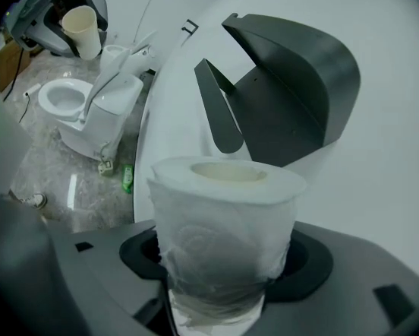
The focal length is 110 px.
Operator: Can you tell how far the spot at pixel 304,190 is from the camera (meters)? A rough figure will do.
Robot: 0.09 m
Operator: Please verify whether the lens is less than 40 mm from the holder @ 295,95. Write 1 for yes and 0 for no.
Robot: 0
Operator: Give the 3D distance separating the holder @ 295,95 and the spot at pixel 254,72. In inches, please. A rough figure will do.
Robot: 4 in
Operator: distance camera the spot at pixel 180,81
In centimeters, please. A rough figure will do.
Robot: 42 cm
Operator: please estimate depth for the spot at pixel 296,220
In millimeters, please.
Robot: 95 mm
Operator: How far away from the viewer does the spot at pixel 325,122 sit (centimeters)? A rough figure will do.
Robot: 7 cm
